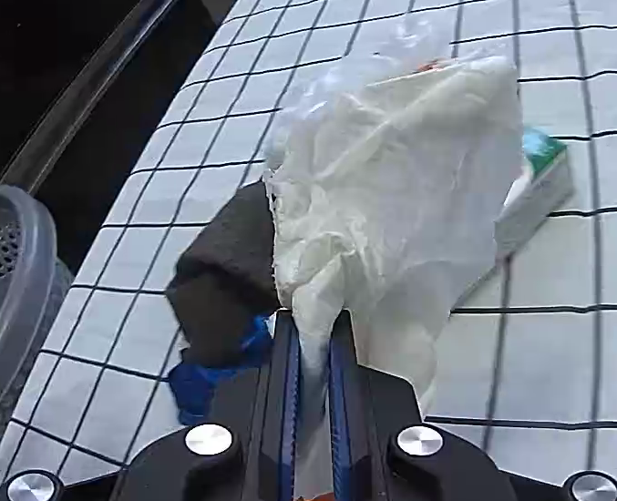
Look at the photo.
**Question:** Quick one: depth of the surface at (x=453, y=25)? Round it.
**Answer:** 0.34 m

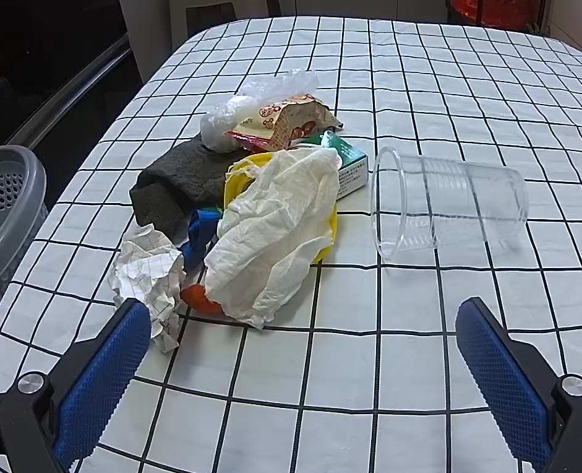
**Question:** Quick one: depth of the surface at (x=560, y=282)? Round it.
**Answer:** 0.21 m

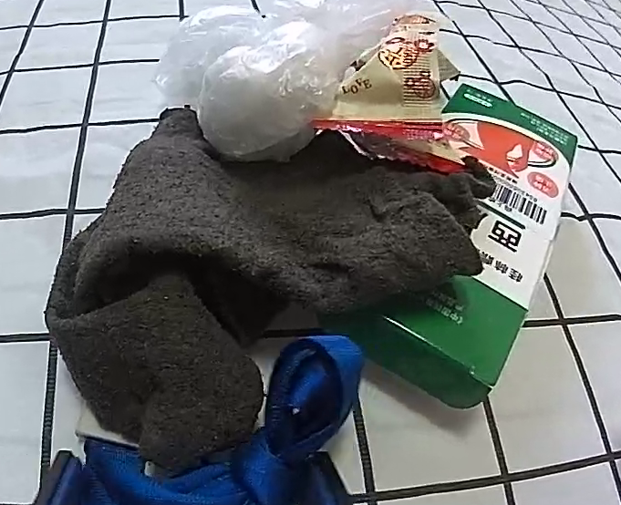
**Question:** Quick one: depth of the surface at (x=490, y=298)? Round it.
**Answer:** 0.14 m

